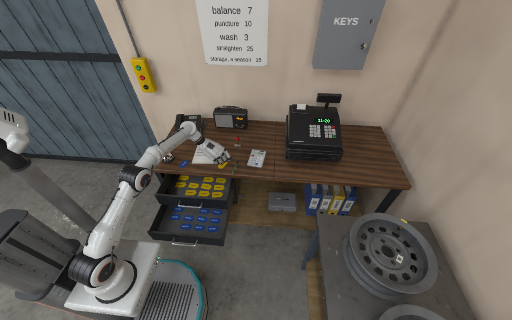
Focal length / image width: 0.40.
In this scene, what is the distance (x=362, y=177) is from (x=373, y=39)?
0.827 m

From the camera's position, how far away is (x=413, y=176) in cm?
136.4

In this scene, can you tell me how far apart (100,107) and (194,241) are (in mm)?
1677

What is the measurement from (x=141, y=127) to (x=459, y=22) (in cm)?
246.6

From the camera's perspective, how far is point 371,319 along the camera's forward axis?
0.901 metres

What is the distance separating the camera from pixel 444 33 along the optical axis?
1.182 metres

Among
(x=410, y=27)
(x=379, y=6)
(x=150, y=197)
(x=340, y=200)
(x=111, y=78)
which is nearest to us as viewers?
(x=379, y=6)

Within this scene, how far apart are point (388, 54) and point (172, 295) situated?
6.827ft

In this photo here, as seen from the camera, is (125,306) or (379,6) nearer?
(125,306)

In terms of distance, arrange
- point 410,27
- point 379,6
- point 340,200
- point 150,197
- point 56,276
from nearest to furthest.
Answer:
point 56,276, point 379,6, point 410,27, point 340,200, point 150,197

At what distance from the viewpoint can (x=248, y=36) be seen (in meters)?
1.330

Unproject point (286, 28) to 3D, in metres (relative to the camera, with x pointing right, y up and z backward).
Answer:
(0.181, 0.782, -1.282)

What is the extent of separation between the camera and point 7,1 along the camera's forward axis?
1.485 m

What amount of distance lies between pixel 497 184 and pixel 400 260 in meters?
0.486

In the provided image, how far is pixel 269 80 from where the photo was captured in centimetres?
152.1

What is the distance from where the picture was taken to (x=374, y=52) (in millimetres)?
1329

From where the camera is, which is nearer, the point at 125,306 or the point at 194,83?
the point at 125,306

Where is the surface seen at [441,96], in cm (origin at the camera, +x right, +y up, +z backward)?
(101.1, 34.6, -117.5)

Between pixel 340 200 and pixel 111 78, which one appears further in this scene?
pixel 111 78

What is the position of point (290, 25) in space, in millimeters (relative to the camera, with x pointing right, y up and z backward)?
(203, 792, -1269)

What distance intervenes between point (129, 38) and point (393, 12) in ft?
5.235

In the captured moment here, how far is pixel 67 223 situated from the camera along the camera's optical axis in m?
2.103

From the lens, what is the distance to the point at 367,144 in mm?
1552
